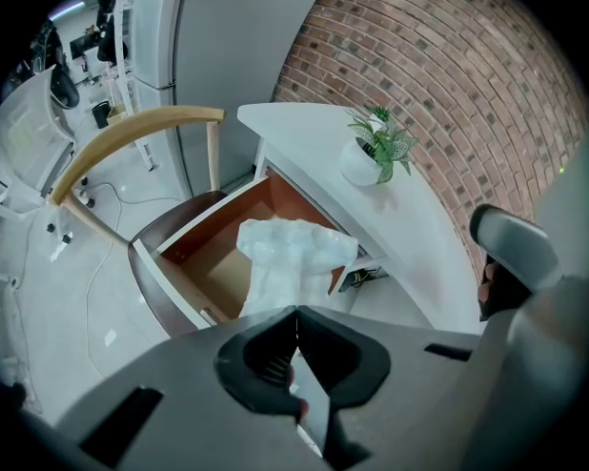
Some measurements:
1. Which one's further back, pixel (172, 222) or pixel (165, 303)? Format: JSON
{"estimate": "pixel (172, 222)"}
2. please estimate depth for pixel (355, 285)
(in cm) Format: JSON
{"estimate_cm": 106.8}
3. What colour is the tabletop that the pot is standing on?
The tabletop is white.
4. Which of pixel (326, 204) and the drawer at pixel (216, 265) is at the greater distance from the camera? Format: JSON
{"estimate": "drawer at pixel (216, 265)"}
5. Next, the distance between pixel (394, 143) and the drawer at pixel (216, 265). (in cm) Format: JSON
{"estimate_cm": 38.6}
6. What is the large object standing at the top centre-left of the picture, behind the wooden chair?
It is a refrigerator.
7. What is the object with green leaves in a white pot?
A potted plant
